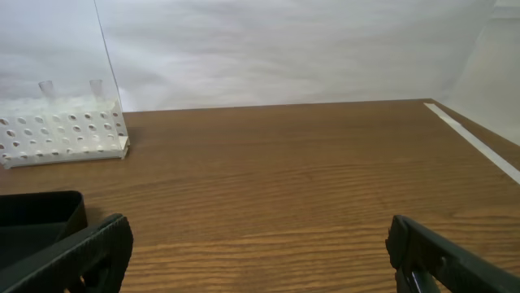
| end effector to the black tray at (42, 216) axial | 162 millimetres |
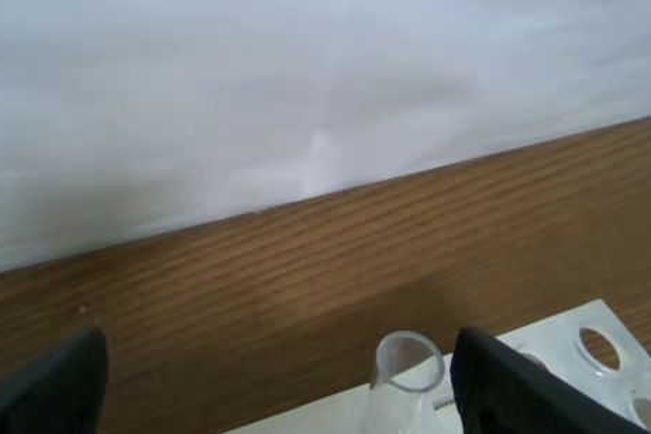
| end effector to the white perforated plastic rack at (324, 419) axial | 78 millimetres |
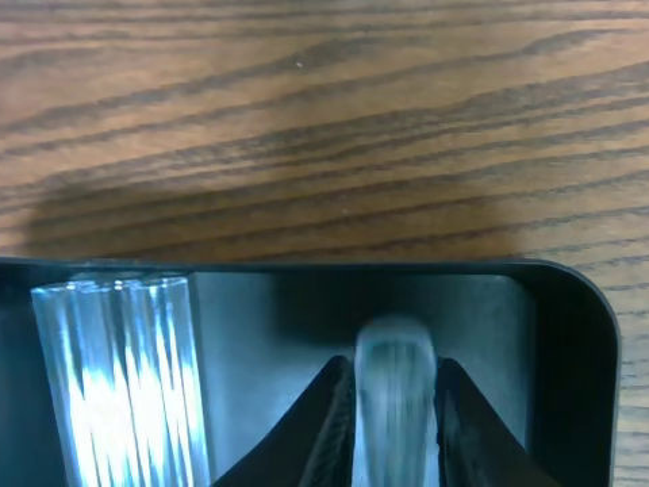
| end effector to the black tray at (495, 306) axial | 50 millimetres |
